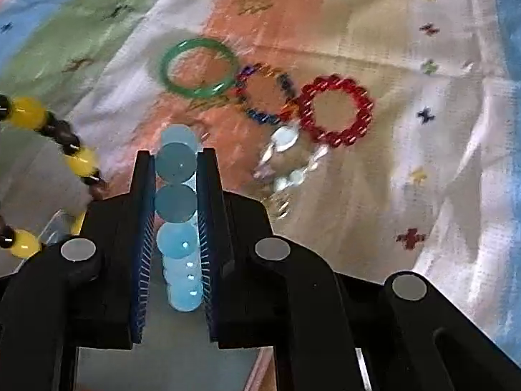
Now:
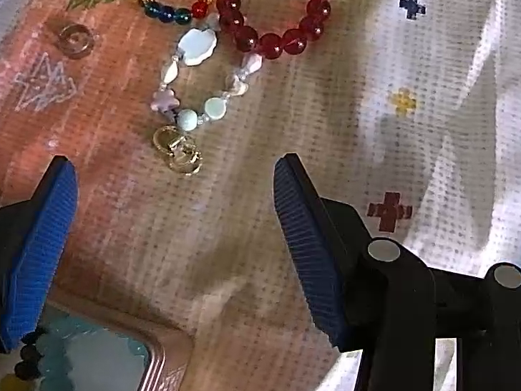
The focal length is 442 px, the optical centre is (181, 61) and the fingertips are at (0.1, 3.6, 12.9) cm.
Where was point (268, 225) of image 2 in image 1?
[331, 249]
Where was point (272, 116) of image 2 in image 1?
[333, 183]
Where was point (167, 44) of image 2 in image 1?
[263, 137]
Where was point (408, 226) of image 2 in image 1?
[423, 245]
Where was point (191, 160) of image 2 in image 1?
[281, 208]
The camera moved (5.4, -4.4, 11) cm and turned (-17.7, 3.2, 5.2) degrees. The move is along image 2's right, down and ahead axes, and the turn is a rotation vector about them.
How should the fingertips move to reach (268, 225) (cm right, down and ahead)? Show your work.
In image 1: (331, 249)
Lens distortion: too large to triangulate
Estimated depth: about 18.6 cm
Right of the camera: about 3.9 cm
Down from the camera: about 7.3 cm
From the fingertips = (right, down, depth) - fingertips = (3.9, 7.3, 18.6) - (0.1, 3.6, 12.9) = (3.8, 3.7, 5.7) cm
Is that point where the fingertips would close? no
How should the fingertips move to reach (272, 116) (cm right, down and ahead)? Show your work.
In image 1: (333, 183)
Lens distortion: too large to triangulate
Estimated depth: about 21.1 cm
Right of the camera = (x - centre x) * depth / focal length = (272 - 181) * 21.1 / 442 = 4.3 cm
Down from the camera = (y - centre y) * depth / focal length = (116 - 61) * 21.1 / 442 = 2.6 cm
From the fingertips = (right, down, depth) - fingertips = (4.3, 2.6, 21.1) - (0.1, 3.6, 12.9) = (4.2, -1.0, 8.2) cm
Is that point where the fingertips would close? no
